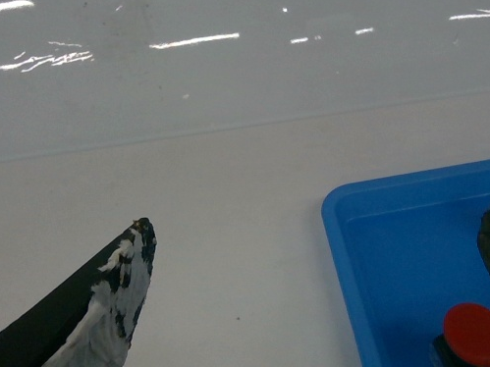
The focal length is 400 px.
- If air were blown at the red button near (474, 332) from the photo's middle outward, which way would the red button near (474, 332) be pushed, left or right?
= right
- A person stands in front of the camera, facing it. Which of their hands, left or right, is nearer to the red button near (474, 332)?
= left
